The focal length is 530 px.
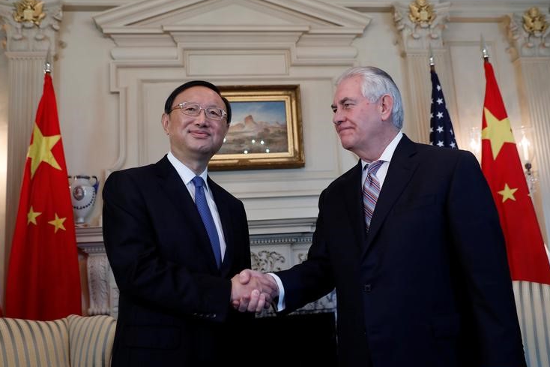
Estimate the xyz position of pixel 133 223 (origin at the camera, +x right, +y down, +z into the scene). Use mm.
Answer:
(-515, 145, 1918)

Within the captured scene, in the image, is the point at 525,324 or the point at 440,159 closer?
the point at 440,159

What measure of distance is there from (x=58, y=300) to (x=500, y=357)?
10.7ft

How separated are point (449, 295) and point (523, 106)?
168 inches

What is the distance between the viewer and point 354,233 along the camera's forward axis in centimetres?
195

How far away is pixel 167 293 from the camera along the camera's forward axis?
1.79 meters

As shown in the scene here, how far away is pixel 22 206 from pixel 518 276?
12.9ft

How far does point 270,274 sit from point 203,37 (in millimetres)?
3244

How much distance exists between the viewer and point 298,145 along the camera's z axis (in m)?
4.76

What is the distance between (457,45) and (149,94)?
3.15m

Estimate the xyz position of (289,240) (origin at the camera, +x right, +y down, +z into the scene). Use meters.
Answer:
(0.12, 0.49, 4.51)

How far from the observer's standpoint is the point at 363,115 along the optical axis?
208cm

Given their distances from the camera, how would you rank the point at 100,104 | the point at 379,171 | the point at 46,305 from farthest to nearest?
the point at 100,104 → the point at 46,305 → the point at 379,171

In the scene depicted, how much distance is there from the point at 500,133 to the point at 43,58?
13.3 feet

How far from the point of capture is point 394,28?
5.30 m

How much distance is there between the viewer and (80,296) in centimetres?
397

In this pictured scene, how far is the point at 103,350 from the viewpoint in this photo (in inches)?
109

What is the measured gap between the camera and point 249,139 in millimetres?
4744

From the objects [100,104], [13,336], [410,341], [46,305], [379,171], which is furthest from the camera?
[100,104]

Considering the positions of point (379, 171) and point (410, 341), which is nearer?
point (410, 341)

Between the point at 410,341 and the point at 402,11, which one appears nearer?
the point at 410,341

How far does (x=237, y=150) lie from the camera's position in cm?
470

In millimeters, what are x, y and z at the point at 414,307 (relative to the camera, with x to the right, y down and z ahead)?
(448, 396, 1694)
